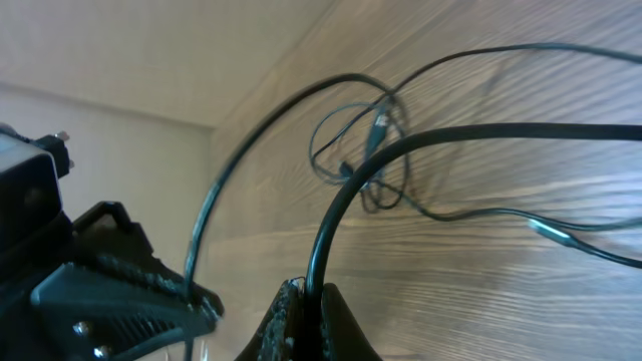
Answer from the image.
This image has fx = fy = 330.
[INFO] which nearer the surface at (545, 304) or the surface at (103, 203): The surface at (103, 203).
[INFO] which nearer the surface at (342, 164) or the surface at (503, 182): The surface at (503, 182).
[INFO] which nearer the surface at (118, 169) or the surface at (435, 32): The surface at (435, 32).
